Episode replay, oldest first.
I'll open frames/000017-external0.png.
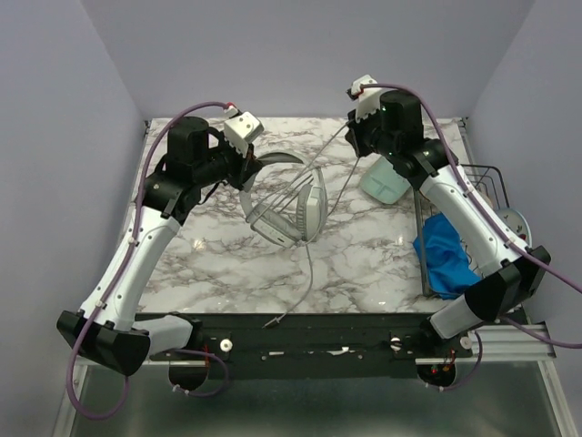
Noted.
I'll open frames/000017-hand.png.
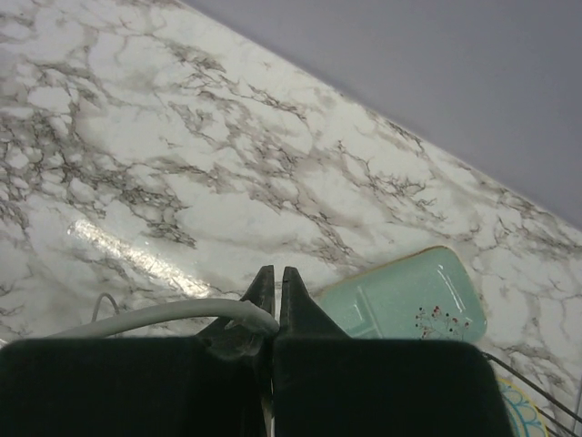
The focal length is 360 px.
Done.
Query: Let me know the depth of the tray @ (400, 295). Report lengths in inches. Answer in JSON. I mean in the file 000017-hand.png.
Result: {"result_in": 18.8}
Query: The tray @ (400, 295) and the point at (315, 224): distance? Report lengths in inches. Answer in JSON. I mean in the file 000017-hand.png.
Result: {"result_in": 5.9}
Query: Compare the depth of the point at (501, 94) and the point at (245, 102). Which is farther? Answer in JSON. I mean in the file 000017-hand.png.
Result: {"result": "point at (245, 102)"}
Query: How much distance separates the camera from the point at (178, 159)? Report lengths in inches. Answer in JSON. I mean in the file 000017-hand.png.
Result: {"result_in": 19.5}
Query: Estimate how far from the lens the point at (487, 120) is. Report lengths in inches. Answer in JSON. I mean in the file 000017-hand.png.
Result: {"result_in": 19.2}
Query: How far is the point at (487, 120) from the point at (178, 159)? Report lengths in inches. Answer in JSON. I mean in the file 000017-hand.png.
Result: {"result_in": 17.0}
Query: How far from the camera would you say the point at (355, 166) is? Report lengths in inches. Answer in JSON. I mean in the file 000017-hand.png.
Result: {"result_in": 21.1}
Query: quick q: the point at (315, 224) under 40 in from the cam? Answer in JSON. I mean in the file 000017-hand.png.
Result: {"result": true}
